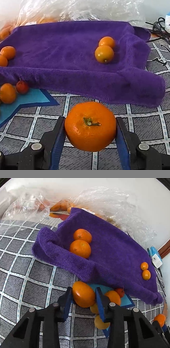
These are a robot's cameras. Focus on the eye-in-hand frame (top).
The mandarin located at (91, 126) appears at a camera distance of 9.1cm.
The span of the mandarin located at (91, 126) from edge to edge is 3.8cm.
